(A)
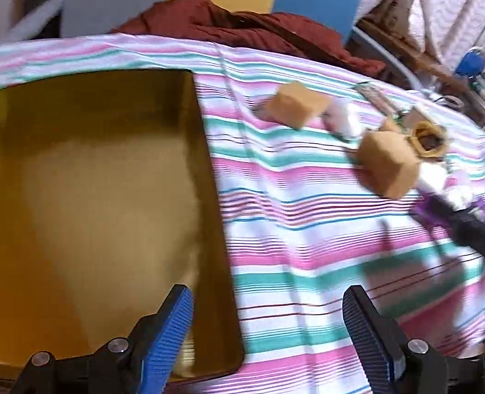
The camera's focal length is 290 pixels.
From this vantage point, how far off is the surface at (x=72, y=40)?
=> The distance between the lens and the surface at (x=72, y=40) is 38.1 centimeters.
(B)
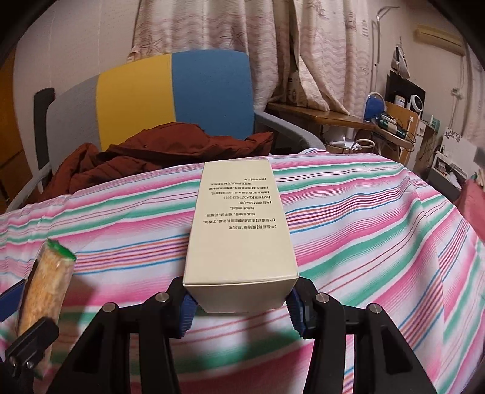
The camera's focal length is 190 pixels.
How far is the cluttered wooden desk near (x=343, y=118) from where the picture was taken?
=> From where the picture was taken, the cluttered wooden desk near (x=343, y=118) is about 78.2 centimeters away.
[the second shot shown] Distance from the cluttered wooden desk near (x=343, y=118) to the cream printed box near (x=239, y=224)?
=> The actual distance between the cream printed box near (x=239, y=224) and the cluttered wooden desk near (x=343, y=118) is close to 100.1 centimeters.
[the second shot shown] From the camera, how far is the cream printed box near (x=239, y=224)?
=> The cream printed box near (x=239, y=224) is at a depth of 9.6 centimeters.
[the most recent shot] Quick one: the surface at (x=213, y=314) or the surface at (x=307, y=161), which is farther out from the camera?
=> Depth comparison of the surface at (x=307, y=161) and the surface at (x=213, y=314): the farther is the surface at (x=307, y=161).
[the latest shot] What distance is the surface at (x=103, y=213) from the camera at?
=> The surface at (x=103, y=213) appears at a camera distance of 21.3 centimeters.
